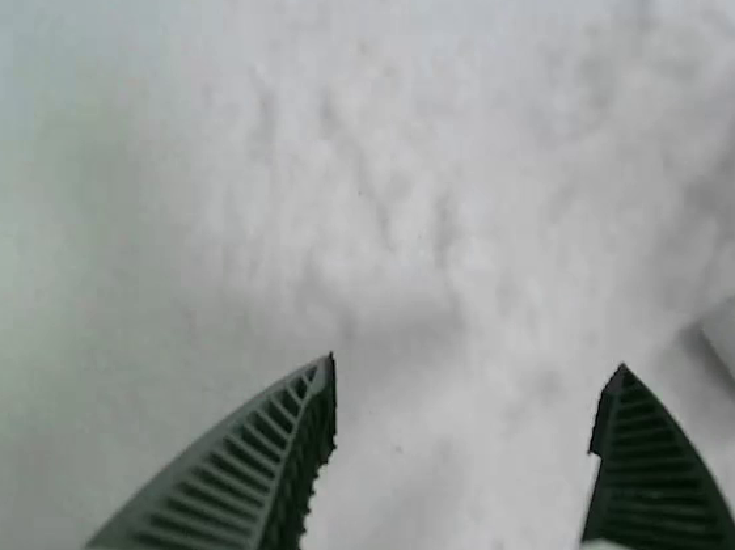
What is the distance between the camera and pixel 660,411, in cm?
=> about 10.5 centimeters
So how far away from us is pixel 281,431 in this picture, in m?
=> about 0.104 meters
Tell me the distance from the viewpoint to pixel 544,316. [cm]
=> about 15.4 centimeters
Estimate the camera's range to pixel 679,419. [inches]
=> about 5.8 inches
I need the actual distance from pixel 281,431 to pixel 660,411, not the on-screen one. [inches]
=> about 2.6 inches
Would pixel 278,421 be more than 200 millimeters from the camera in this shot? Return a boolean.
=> false
